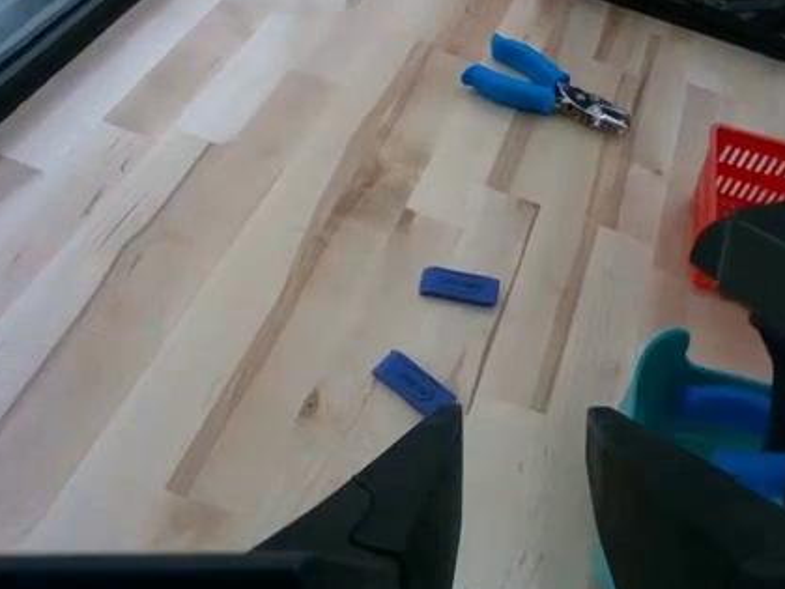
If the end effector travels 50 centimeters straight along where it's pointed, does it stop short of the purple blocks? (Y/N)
N
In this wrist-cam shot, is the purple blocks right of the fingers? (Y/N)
N
